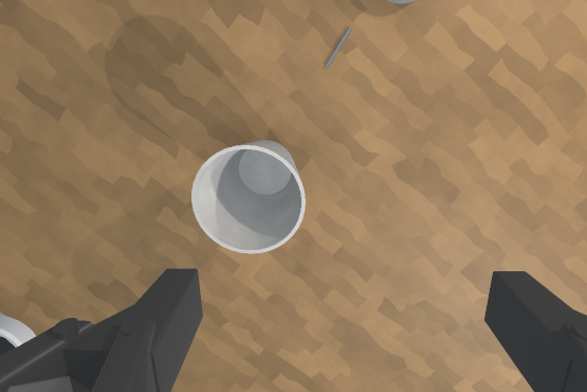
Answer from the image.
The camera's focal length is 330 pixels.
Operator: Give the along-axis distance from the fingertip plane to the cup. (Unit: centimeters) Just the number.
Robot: 22.6
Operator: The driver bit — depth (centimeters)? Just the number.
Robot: 31.2
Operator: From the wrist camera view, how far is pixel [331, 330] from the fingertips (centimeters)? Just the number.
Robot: 33.2
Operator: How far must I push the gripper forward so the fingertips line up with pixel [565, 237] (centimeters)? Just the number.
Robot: 24.0
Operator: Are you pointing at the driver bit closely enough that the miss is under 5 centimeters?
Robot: No.
